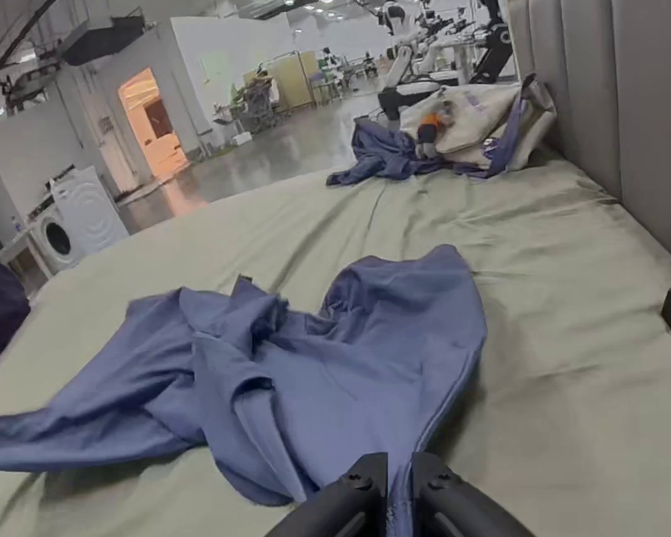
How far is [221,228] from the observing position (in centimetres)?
82.5

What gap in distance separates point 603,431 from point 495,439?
8.0 cm

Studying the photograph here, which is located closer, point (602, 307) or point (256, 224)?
point (602, 307)

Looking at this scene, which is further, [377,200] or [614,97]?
[377,200]

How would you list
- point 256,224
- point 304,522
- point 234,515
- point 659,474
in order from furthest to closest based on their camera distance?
point 256,224
point 234,515
point 659,474
point 304,522

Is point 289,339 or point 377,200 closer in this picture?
point 289,339

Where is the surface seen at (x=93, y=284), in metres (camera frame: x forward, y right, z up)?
(0.914, -0.716, -0.025)

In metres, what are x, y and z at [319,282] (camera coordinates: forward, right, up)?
(0.471, -0.021, -0.017)

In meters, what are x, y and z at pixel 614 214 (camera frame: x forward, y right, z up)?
(0.373, 0.362, 0.084)

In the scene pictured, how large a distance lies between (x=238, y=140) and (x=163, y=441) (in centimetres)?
667.6

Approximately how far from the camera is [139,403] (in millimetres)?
336

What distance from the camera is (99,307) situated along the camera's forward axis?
72.1 centimetres

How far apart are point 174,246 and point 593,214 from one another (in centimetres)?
87.5

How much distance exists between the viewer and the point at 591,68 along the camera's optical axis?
369 mm

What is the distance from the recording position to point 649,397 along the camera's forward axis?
18.1 centimetres

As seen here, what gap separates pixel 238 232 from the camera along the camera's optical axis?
76.1 centimetres

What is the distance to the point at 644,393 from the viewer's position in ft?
0.607

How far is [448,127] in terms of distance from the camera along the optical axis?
68.9cm

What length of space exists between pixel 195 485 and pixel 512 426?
0.272 m

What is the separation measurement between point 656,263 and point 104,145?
8.493m

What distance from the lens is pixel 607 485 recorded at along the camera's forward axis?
0.150 metres

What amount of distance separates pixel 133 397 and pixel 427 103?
0.817 metres

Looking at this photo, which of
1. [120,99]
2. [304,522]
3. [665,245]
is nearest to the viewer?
[304,522]
